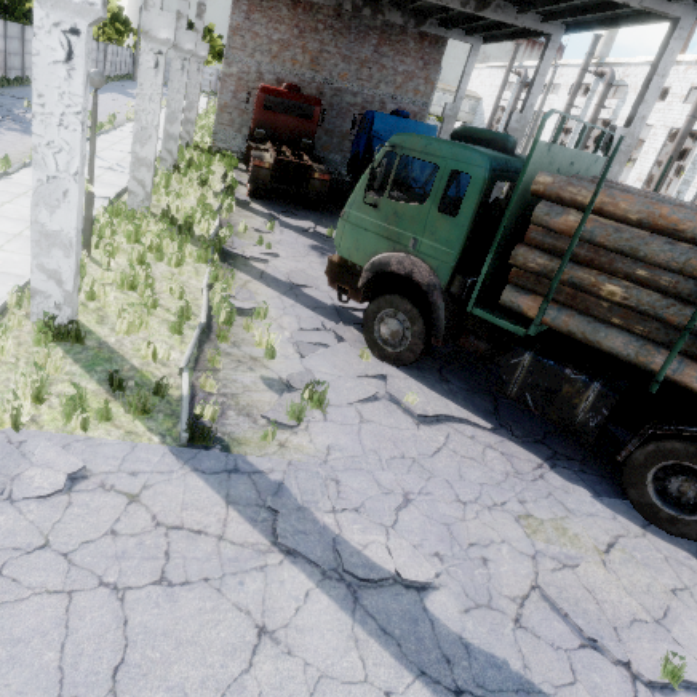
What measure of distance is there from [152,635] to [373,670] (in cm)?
175

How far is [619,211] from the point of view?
6.31m

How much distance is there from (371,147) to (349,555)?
19643 mm

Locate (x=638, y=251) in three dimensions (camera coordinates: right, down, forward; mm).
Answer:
(3292, -1137, 6294)

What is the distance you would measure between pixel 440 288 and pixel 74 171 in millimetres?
5497

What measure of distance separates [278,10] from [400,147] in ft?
66.0

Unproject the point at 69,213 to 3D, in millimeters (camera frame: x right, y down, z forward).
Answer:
(-3836, -1852, 6508)

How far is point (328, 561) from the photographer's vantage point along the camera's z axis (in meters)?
5.02

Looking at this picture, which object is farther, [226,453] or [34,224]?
[34,224]

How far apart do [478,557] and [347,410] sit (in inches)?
101

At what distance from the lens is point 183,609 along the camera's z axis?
4.14 metres

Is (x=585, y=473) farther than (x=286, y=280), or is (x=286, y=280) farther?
(x=286, y=280)

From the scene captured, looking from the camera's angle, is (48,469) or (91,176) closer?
(48,469)

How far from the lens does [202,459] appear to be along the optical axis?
5685mm

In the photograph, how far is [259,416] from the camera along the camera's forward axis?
6700 mm

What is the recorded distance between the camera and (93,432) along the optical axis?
5535 millimetres

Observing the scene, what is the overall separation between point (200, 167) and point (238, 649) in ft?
62.0

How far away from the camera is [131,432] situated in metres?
5.72

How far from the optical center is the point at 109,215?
12.0 meters

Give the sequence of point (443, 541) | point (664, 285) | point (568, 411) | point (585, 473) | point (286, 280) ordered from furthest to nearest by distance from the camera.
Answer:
point (286, 280), point (585, 473), point (568, 411), point (664, 285), point (443, 541)

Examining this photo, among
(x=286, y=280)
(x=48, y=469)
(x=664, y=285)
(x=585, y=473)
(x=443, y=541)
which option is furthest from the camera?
(x=286, y=280)

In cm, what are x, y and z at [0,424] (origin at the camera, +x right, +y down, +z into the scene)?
(-372, 81, 511)

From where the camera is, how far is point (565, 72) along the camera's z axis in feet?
159
